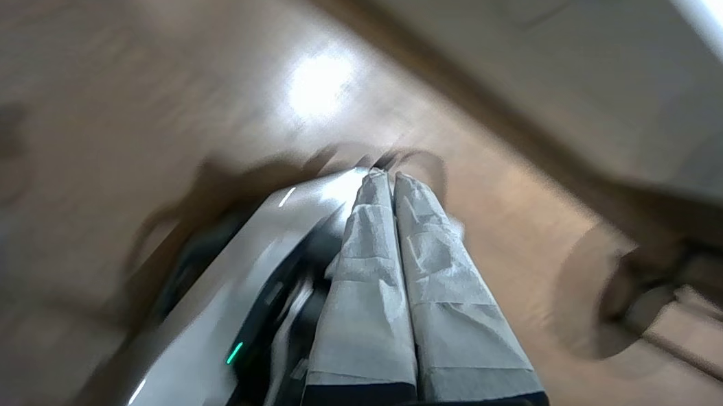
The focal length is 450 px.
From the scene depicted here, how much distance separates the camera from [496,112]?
1069 millimetres

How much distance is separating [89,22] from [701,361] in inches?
80.74

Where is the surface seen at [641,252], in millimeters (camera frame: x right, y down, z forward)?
(856, 153, 1372)

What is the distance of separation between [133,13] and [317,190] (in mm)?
456

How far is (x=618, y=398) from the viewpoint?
4.973 feet

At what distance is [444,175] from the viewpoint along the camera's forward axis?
106.0cm

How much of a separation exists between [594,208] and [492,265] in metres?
0.354

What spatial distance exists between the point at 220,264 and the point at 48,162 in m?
0.383

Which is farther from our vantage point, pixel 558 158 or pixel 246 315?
pixel 558 158

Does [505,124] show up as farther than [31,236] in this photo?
Yes

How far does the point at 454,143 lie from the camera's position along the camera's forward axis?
1.049m

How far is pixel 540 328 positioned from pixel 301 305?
2.721ft

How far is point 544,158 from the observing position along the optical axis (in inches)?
45.44

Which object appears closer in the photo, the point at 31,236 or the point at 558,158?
the point at 31,236

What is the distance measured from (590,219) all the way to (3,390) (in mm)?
1436

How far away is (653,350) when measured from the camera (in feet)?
4.907

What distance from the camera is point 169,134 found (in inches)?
32.62

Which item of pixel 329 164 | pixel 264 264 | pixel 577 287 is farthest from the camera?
pixel 577 287

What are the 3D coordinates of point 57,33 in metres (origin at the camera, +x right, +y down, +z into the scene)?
(-0.510, -0.283, 0.730)

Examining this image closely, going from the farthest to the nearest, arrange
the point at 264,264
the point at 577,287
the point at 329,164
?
1. the point at 577,287
2. the point at 329,164
3. the point at 264,264

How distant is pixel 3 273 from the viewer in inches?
30.69

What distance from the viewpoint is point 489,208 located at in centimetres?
112.8

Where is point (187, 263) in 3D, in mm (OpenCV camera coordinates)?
(-275, 96, 689)
